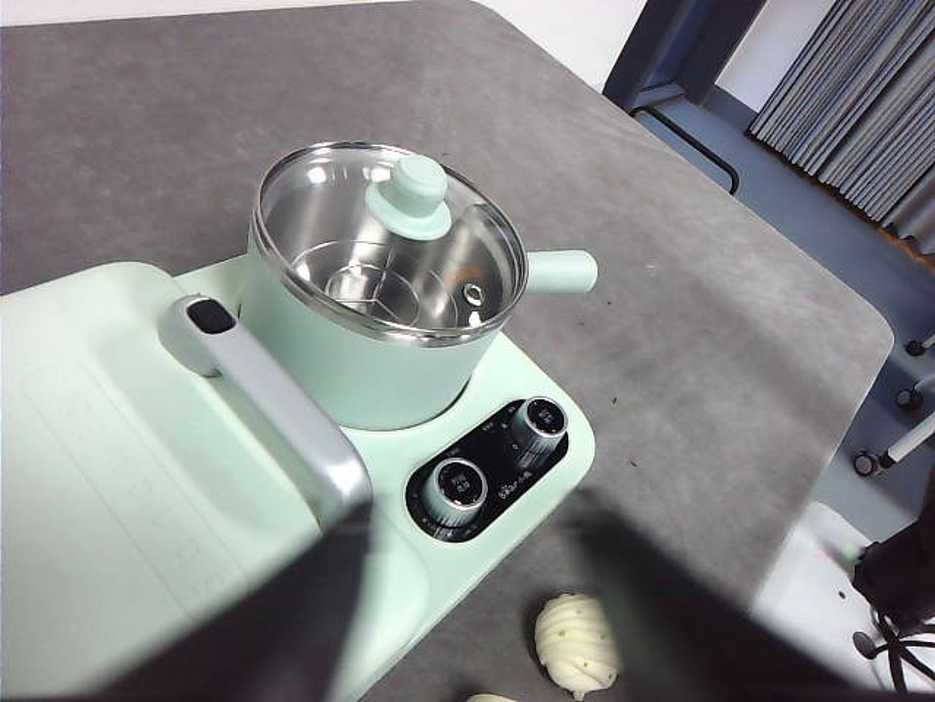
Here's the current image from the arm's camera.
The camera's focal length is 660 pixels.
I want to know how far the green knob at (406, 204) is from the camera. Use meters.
0.349 m or so.

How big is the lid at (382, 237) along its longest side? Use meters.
0.153 m end to end.

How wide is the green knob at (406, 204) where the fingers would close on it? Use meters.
I'd put it at 0.043 m.

